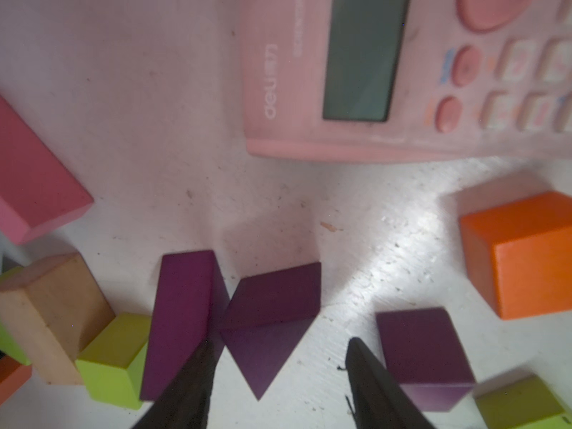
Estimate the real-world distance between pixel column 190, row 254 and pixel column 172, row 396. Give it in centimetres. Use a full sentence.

The actual distance between pixel column 190, row 254 and pixel column 172, row 396 is close to 5.9 cm.

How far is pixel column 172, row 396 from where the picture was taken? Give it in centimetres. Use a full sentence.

Pixel column 172, row 396 has a depth from the camera of 6.5 cm.

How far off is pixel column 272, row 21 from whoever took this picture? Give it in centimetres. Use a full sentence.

The camera sees pixel column 272, row 21 at a depth of 6.5 cm.

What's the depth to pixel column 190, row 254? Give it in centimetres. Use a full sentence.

Seen from the camera, pixel column 190, row 254 lies at a depth of 11.5 cm.

